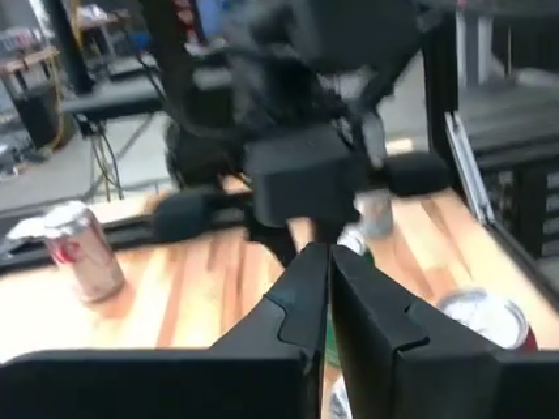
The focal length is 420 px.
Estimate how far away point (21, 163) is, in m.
3.860
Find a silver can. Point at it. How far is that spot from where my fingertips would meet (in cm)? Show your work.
Where the fingertips would meet: pixel (327, 262), depth ≈ 11.0 cm
Silver can: pixel (82, 255), depth ≈ 52.2 cm
Ahead = object depth − fingertip depth = 52.2 − 11.0 = 41.2 cm
Right of the fingertips ≈ -26.5 cm
Down from the fingertips ≈ 6.4 cm
Straight-line distance = √(ahead² + right² + down²) = √(41.2² + (-26.5)² + 6.4²) = 49.4 cm
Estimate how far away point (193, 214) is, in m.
0.274
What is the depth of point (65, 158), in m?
3.741
